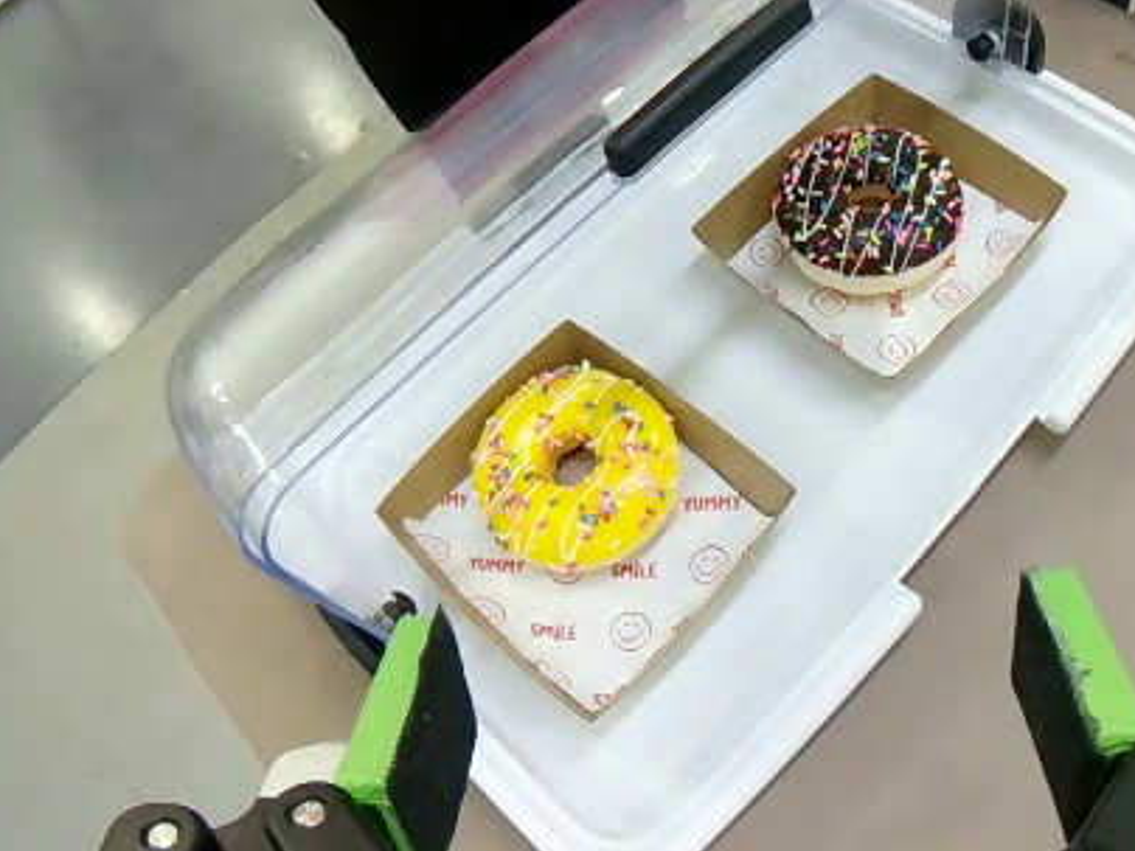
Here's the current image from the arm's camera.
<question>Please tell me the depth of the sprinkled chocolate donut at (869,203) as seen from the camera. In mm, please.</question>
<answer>485 millimetres from the camera.</answer>
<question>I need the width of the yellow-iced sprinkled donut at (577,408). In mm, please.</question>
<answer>Around 91 millimetres across.</answer>
